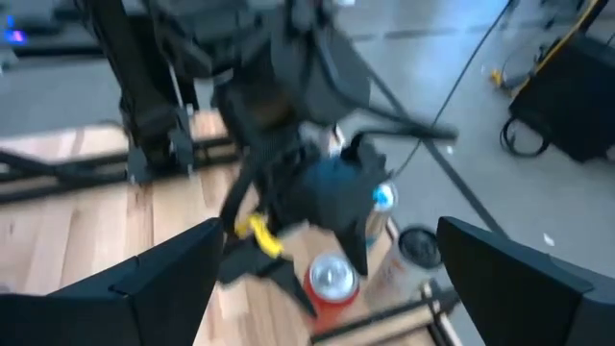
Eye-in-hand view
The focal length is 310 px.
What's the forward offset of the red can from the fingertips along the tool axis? 18.9 cm
